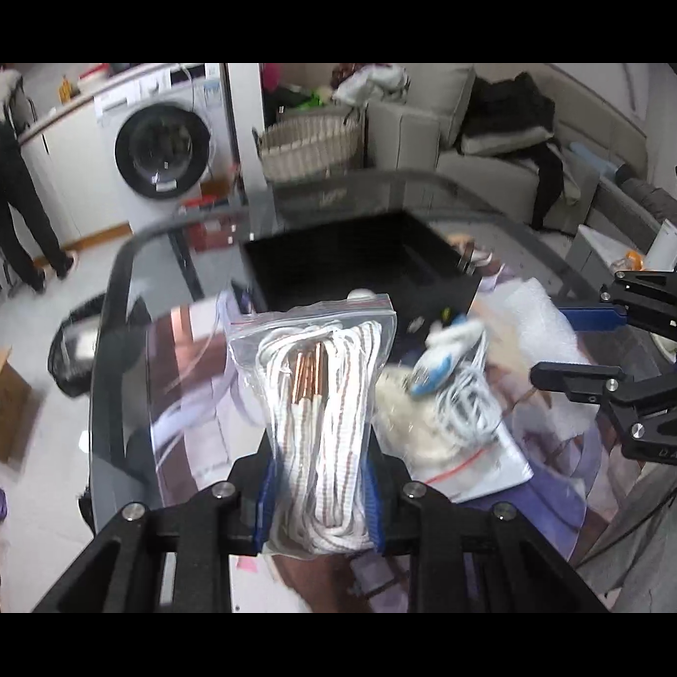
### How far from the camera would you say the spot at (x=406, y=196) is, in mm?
512 mm

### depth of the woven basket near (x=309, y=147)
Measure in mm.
919 mm

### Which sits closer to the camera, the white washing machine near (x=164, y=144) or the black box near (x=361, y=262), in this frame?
The black box

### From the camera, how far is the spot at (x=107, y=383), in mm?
230 mm

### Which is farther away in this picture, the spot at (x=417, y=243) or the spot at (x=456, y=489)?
The spot at (x=417, y=243)

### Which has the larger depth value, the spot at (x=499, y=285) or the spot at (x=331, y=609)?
The spot at (x=499, y=285)

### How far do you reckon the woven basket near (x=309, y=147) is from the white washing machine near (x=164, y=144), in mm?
656 mm

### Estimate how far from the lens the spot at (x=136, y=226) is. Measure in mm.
1178 mm

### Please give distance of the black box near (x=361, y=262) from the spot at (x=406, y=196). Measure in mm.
297 mm

